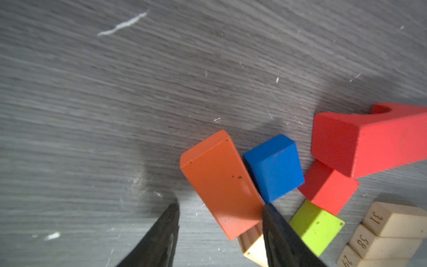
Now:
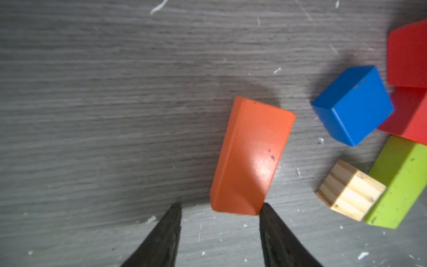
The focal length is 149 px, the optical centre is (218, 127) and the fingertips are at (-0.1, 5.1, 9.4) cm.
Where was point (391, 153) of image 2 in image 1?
[305, 212]
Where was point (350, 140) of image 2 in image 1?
[269, 194]
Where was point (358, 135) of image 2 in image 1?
[278, 192]
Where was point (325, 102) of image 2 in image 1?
[252, 158]
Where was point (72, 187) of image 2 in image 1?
out of view
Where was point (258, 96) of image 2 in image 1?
[194, 137]
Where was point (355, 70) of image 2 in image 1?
[280, 140]
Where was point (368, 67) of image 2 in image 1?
[289, 141]
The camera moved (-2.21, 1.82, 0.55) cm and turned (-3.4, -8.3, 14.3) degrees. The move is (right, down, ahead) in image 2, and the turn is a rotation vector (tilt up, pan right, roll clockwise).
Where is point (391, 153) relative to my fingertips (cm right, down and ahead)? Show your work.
Match in image 1: (305, 212)
Lens distortion: small
Corrected for the turn = (305, 212) rotated by (3.4, 8.3, -14.3) degrees = (353, 181)
Disparity in x = 353 − 391 = -38 px
Pixels from centre = 353 − 218 = 135 px
Depth = (focal length × move right − pixels from centre × move ahead) / disparity = (149 × (-2.21) − 135 × 0.55) / (-38) = (-329.29 − 74.25) / (-38) = -403.54 / (-38) = 10.6 cm
Right of the camera = (x − centre x) × depth / focal length = (391 − 218) × 10.6 / 149 = 12.3 cm
Down from the camera = (y − centre y) × depth / focal length = (153 − 127) × 10.6 / 149 = 1.8 cm
From the fingertips = (right, down, depth) − fingertips = (12.3, 1.8, 10.6) − (-0.1, 5.1, 9.4) = (12.4, -3.3, 1.2) cm
Between the fingers? no
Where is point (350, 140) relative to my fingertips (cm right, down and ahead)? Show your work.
Match in image 1: (269, 194)
Lens distortion: small
Corrected for the turn = (269, 194) rotated by (3.4, 8.3, -14.3) degrees = (308, 170)
Disparity in x = 308 − 350 = -42 px
Pixels from centre = 308 − 218 = 90 px
Depth = (focal length × move right − pixels from centre × move ahead) / disparity = (149 × (-2.21) − 90 × 0.55) / (-42) = (-329.29 − 49.5) / (-42) = -378.79 / (-42) = 9.0 cm
Right of the camera = (x − centre x) × depth / focal length = (350 − 218) × 9.0 / 149 = 8.0 cm
Down from the camera = (y − centre y) × depth / focal length = (140 − 127) × 9.0 / 149 = 0.8 cm
From the fingertips = (right, down, depth) − fingertips = (8.0, 0.8, 9.0) − (-0.1, 5.1, 9.4) = (8.1, -4.3, -0.4) cm
Between the fingers? no
